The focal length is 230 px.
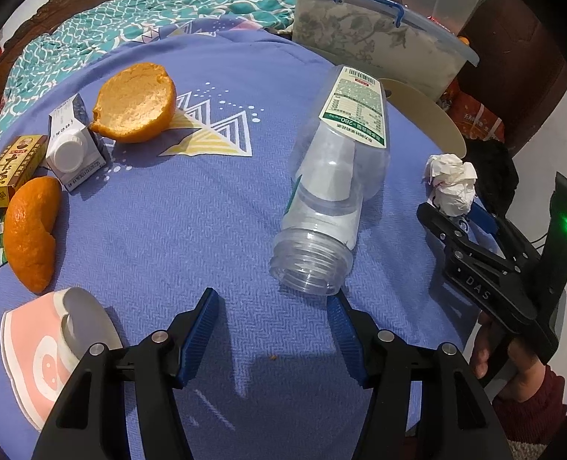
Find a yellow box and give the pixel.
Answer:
[8,170]

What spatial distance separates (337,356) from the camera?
0.118m

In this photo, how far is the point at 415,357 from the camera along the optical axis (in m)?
0.066

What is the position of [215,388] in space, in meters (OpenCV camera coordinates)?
(-0.037, 0.087, 0.099)

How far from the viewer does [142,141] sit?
15.2cm

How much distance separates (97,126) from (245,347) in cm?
19.8

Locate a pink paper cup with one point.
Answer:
(45, 351)

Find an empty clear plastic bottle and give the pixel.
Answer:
[331,195]

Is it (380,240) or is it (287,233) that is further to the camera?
(380,240)

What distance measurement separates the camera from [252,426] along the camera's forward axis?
9.1 centimetres

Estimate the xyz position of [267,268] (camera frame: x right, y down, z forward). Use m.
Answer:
(-0.010, 0.023, 0.136)

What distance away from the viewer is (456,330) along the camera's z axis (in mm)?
134

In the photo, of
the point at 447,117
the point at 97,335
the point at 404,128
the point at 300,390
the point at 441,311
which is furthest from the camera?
the point at 447,117

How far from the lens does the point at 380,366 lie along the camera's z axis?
0.208 ft

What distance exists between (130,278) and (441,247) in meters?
0.243

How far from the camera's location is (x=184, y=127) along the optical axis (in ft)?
0.599

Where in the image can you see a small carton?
(73, 151)

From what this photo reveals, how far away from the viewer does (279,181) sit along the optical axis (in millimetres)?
167

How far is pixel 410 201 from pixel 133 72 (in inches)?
11.25

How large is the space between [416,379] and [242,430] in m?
0.096

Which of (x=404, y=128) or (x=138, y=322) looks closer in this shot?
(x=138, y=322)
